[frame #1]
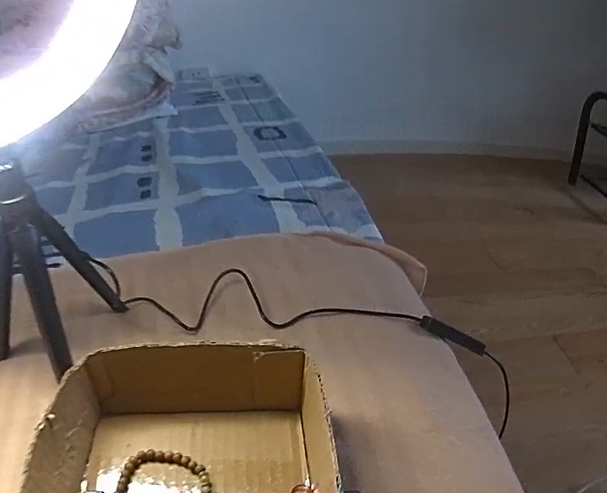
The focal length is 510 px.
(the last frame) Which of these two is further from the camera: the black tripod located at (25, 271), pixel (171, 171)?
Pixel (171, 171)
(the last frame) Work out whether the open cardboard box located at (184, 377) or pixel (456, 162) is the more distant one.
Pixel (456, 162)
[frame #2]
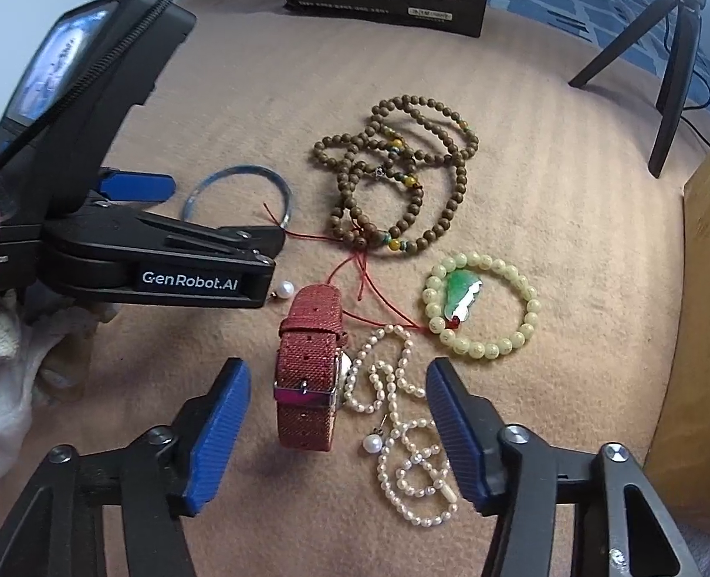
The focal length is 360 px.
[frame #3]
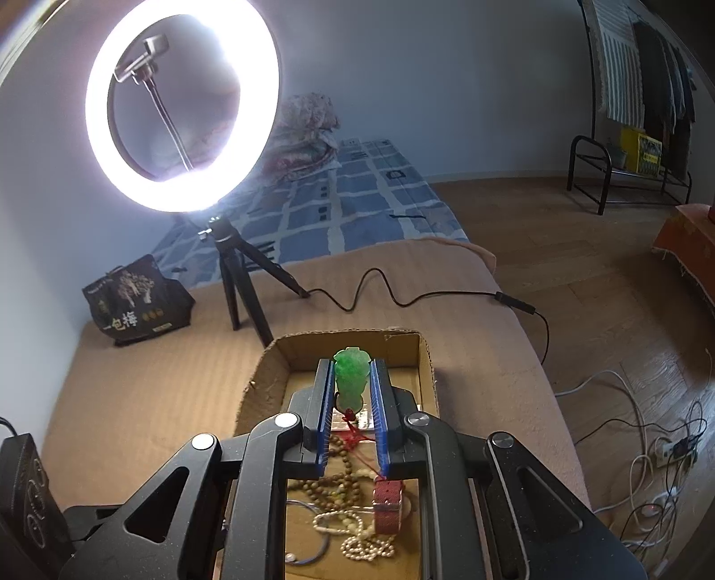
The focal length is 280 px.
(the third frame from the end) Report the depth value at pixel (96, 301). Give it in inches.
19.1 in
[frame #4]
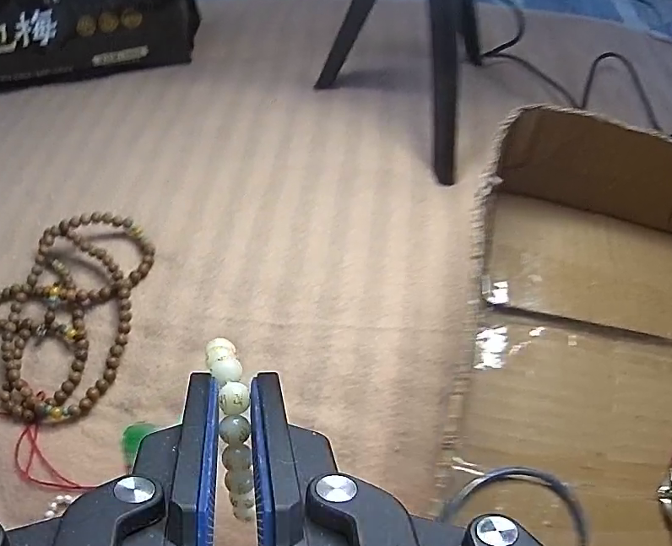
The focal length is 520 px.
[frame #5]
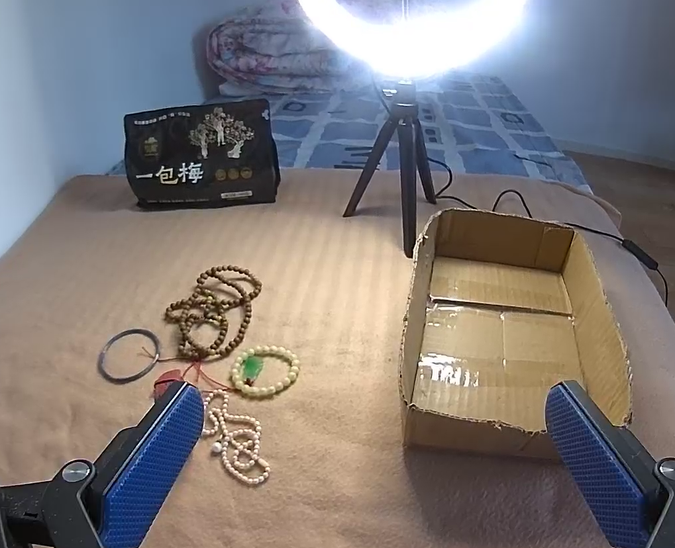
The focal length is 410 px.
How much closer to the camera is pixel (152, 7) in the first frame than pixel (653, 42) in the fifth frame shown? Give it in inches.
7.3 in
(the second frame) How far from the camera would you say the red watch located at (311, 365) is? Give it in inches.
4.5 in
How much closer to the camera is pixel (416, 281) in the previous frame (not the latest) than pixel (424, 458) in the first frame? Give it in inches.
2.6 in
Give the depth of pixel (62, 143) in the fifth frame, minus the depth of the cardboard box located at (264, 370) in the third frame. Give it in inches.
14.8 in
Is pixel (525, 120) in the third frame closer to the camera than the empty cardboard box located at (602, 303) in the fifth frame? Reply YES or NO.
NO
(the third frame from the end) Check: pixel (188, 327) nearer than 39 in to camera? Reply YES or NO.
YES
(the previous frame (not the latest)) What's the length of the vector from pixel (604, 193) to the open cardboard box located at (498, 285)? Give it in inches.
3.6 in
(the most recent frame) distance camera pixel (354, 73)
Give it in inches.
43.9 in
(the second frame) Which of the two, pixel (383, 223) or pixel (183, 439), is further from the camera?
Pixel (383, 223)
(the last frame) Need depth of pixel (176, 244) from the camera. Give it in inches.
20.6 in
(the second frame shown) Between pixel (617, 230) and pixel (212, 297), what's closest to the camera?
Pixel (212, 297)
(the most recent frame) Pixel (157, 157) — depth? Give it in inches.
21.8 in
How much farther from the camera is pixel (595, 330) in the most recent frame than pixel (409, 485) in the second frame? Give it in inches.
6.9 in
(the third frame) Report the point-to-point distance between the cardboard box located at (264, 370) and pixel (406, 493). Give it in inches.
7.5 in
